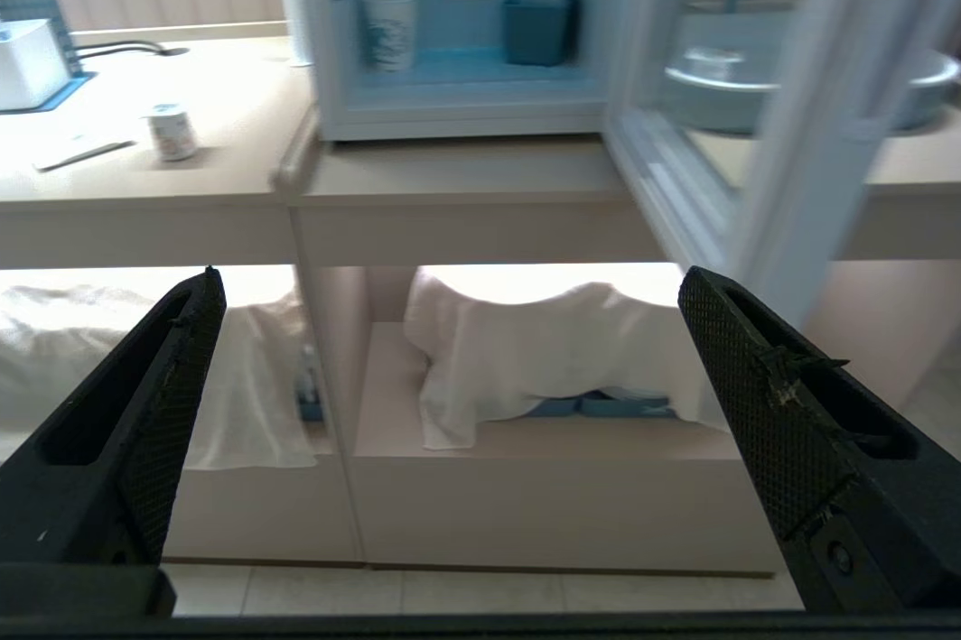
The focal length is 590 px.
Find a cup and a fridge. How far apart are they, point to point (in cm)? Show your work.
Cup: at (172, 132), depth ≈ 71.8 cm
Fridge: at (460, 62), depth ≈ 79.9 cm
Difference in the image plane ≈ 37.8 cm
Depth difference = 79.9 − 71.8 = 8.1 cm
Total distance = √(difference in the image plane² + depth difference²) = √(37.8² + 8.1²) = 38.7 cm
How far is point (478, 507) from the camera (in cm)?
105.8
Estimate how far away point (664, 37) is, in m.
0.566
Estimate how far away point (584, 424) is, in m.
0.996
